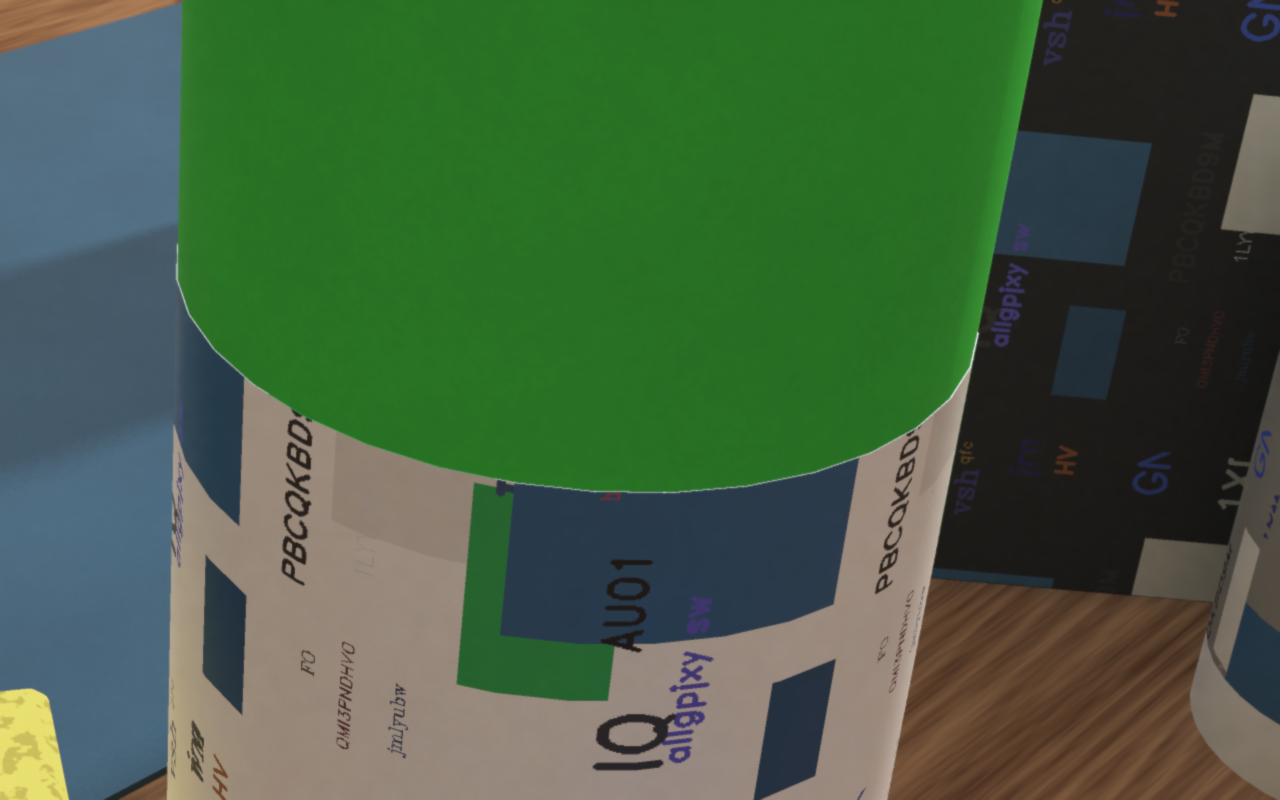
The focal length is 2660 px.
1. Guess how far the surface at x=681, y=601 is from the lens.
Approximately 26.5 cm.
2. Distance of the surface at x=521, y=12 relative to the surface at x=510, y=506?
Approximately 5.1 cm.
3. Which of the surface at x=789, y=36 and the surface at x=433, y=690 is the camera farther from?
The surface at x=433, y=690.
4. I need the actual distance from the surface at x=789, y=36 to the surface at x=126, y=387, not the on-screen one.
Approximately 34.2 cm.
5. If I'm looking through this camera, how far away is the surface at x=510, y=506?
Approximately 25.7 cm.
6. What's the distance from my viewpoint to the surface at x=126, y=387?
Approximately 55.4 cm.
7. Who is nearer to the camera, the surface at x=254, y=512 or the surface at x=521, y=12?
The surface at x=521, y=12.
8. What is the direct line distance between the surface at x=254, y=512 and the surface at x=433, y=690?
Approximately 2.6 cm.
